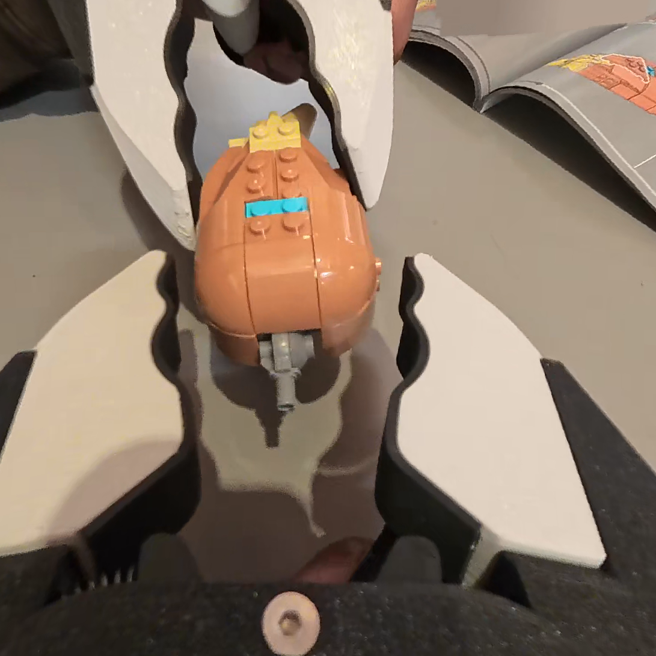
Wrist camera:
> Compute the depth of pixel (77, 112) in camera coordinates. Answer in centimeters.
27.2
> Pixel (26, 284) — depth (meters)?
0.210
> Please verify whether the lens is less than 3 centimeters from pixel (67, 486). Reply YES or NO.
NO.
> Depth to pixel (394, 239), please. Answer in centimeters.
22.5
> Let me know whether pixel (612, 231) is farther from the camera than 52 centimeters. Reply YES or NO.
NO.
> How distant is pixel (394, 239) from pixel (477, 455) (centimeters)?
16.1
